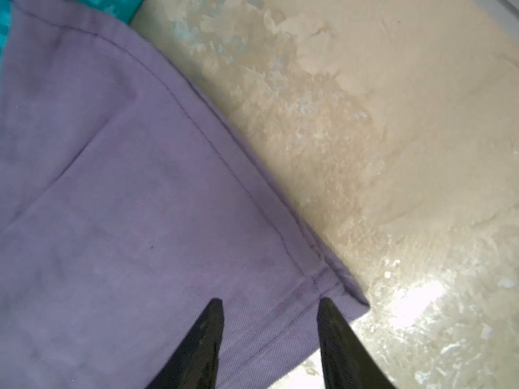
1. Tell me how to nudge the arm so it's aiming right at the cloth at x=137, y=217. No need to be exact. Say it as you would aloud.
Left by nine centimetres and up by one centimetre.
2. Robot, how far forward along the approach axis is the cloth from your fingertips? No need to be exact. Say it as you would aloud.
Six centimetres.
